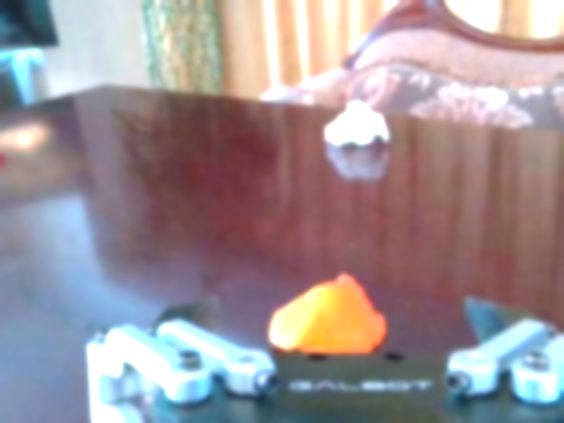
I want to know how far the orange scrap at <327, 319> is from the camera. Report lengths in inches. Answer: approx. 8.5 inches
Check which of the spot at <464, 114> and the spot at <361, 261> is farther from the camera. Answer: the spot at <464, 114>
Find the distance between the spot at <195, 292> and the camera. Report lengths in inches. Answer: approx. 11.1 inches
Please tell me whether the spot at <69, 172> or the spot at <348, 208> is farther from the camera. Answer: the spot at <69, 172>
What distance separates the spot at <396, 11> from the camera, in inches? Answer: approx. 65.1 inches
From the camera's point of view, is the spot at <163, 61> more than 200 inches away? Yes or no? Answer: no
